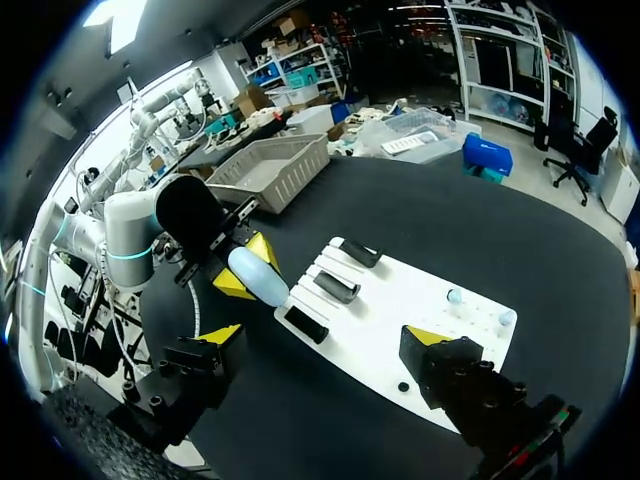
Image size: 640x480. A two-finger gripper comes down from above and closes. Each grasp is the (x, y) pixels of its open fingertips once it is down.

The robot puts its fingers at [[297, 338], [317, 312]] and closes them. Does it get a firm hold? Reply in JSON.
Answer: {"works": true}

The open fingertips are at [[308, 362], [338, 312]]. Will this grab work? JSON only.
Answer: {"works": true}

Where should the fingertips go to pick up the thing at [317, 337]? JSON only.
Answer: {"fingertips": [[301, 342], [322, 315]]}

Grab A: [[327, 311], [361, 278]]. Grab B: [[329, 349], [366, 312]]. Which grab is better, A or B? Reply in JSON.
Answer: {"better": "A", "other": "slips"}

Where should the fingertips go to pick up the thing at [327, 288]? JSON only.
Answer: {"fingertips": [[330, 305], [348, 280]]}

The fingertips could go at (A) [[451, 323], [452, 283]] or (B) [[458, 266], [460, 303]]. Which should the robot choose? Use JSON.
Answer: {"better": "A", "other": "finger_hits_object"}

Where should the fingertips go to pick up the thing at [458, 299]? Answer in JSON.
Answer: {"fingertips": [[438, 302], [465, 303]]}

